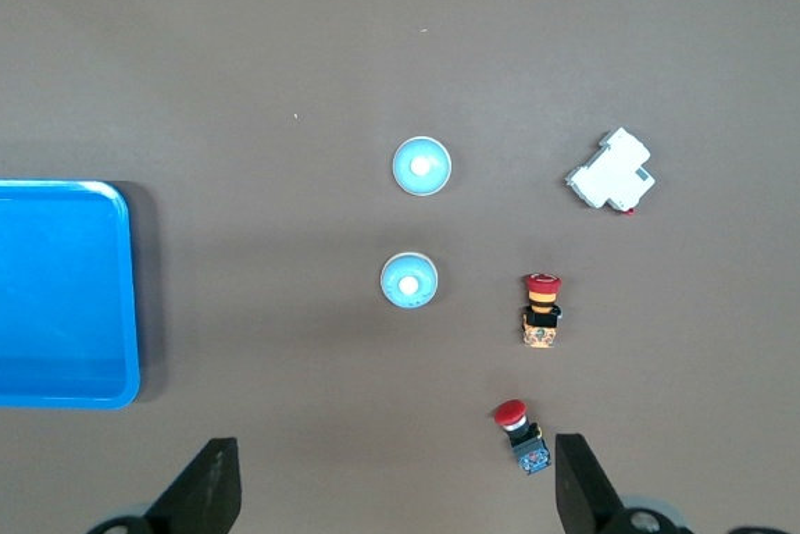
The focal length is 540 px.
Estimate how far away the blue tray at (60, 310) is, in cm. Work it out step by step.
True size ≈ 26.1 cm
Edges: (61, 181), (61, 406)
Size in the image = 406 - 181 = 225 px
Distance = focal length × true size / size in the image = 540 × 26.1 / 225 = 62.6 cm
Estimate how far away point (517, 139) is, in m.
0.588
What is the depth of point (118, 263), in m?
0.592
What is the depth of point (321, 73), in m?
0.586
